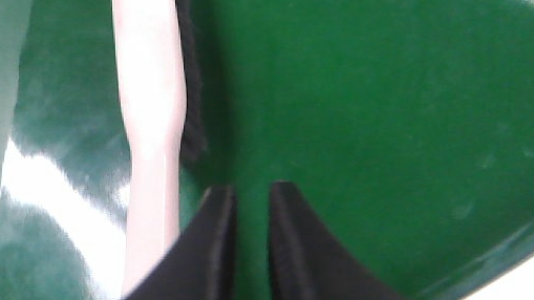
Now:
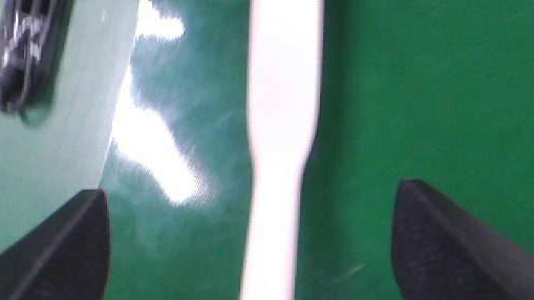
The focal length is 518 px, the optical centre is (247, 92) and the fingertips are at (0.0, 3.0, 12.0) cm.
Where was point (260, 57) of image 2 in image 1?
[122, 51]
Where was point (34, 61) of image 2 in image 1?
out of view
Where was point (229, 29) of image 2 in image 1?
[107, 61]
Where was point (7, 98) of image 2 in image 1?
out of view
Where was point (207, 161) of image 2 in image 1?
[102, 186]
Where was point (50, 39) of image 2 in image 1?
out of view
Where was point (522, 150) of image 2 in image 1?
[400, 95]
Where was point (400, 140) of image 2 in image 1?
[287, 114]
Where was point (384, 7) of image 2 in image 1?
[247, 7]
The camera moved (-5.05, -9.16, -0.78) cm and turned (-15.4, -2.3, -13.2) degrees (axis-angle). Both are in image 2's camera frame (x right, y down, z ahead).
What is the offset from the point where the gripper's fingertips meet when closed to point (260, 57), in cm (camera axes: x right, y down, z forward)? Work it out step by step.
In image 1: (122, 51)
Lens distortion: small
With the camera's turn undone = (122, 51) rotated by (15.4, 2.3, 13.2) degrees = (166, -121)
Shift in y = -121 − 57 = -178 px
Pixels from centre = -121 − 92 = -213 px
Depth = (focal length × move down − pixels from centre × move ahead) ÷ shift = (518 × (-9.16) − (-213) × (-0.78)) ÷ (-178) = (-4744.88 − 166.14) ÷ (-178) = -4911.02 ÷ (-178) = 27.6 cm
Right of the camera = (x − centre x) × depth ÷ focal length = (260 − 247) × 27.6 ÷ 518 = 0.7 cm
Down from the camera = (y − centre y) × depth ÷ focal length = (57 − 92) × 27.6 ÷ 518 = -1.9 cm
Offset = (right, down, depth) − fingertips = (0.7, -1.9, 27.6) − (0.0, 3.0, 12.0) = (0.7, -4.9, 15.6) cm
Is that point where the fingertips would close? no
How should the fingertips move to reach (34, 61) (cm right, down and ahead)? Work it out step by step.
In image 1: out of view, so can't triangulate
Depth by eye ≈ 33.6 cm
Right of the camera = (x − centre x) × depth ÷ focal length = (34 − 247) × 33.6 ÷ 518 = -13.8 cm
Down from the camera = (y − centre y) × depth ÷ focal length = (61 − 92) × 33.6 ÷ 518 = -2.0 cm
Offset = (right, down, depth) − fingertips = (-13.8, -2.0, 33.6) − (0.0, 3.0, 12.0) = (-13.8, -5.0, 21.6) cm
Is that point where the fingertips would close? no
